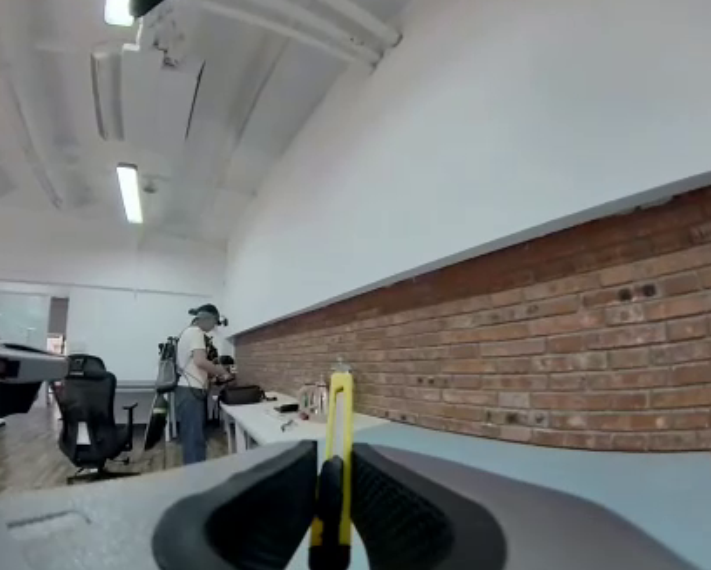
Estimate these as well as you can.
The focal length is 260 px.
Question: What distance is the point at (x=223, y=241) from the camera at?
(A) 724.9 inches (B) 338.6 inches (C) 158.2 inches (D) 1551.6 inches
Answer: C

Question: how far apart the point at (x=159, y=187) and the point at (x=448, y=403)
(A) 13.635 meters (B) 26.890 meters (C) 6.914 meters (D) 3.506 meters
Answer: D

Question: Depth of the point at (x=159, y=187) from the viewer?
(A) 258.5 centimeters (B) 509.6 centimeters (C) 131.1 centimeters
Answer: A

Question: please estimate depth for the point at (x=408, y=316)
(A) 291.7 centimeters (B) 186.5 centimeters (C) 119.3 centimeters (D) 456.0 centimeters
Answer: C

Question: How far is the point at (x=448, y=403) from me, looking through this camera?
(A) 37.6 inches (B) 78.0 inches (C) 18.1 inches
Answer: A

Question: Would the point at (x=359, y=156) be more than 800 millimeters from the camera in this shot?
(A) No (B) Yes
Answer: B

